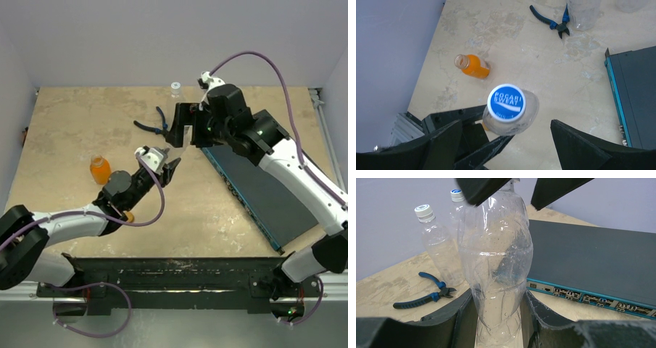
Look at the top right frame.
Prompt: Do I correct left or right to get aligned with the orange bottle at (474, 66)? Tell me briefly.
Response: Left for the orange bottle at (474, 66).

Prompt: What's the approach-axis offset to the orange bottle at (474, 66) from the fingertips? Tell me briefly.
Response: 28.1 centimetres in the pointing direction.

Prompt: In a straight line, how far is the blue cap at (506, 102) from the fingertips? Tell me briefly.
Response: 4.0 centimetres.

